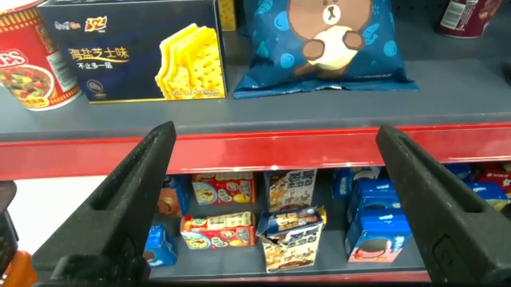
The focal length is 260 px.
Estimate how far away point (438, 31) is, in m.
0.42
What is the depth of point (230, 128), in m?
0.27
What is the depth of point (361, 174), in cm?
59.7
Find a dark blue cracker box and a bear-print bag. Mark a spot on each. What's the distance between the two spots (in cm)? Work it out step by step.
Dark blue cracker box: at (132, 48), depth ≈ 26.1 cm
Bear-print bag: at (323, 41), depth ≈ 26.6 cm
Difference in the image plane ≈ 19.2 cm
Depth difference = 26.6 - 26.1 = 0.5 cm
Distance = √(difference in the image plane² + depth difference²) = √(19.2² + 0.5²) = 19.2 cm
